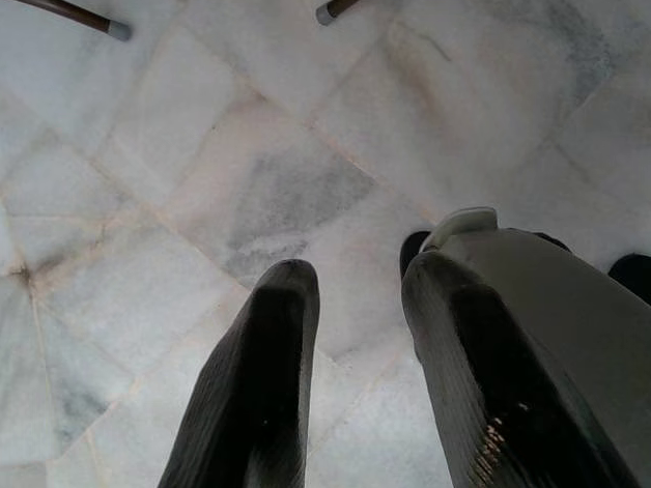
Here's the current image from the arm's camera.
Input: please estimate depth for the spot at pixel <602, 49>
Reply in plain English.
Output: About 58.8 centimetres from the camera.
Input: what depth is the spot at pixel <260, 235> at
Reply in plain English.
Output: Estimated at 66.3 centimetres.
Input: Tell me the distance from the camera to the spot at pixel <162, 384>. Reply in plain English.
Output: Its depth is about 70.0 centimetres.
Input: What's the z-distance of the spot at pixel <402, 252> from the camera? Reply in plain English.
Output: Approximately 62.8 centimetres.
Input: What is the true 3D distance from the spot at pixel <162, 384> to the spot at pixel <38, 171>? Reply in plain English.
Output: roughly 42.0 centimetres
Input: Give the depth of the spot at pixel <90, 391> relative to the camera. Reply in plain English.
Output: Estimated at 71.9 centimetres.
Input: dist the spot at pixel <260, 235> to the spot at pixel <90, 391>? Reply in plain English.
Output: 40.2 centimetres or so.
